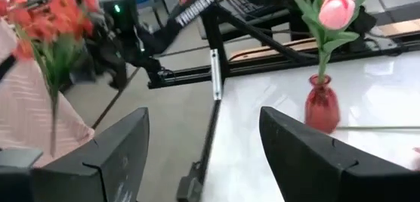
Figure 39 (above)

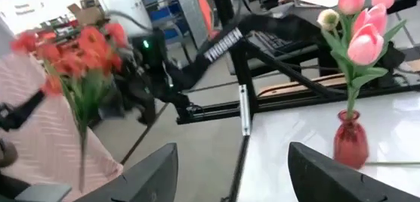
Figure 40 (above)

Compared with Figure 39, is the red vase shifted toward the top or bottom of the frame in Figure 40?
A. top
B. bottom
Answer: B.
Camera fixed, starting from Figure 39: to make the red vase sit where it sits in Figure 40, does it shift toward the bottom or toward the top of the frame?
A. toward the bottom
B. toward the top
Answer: A.
